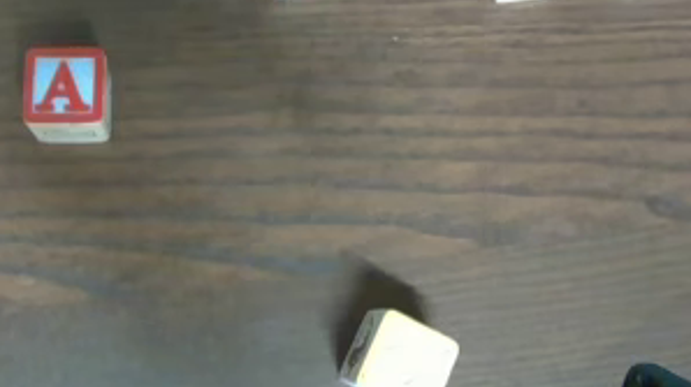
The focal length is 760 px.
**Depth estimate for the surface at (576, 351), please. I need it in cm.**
33.0 cm

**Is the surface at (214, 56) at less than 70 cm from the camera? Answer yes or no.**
yes

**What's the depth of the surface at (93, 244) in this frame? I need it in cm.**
29.3 cm

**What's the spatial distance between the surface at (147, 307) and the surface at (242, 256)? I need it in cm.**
4.3 cm

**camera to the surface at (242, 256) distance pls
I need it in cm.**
30.6 cm

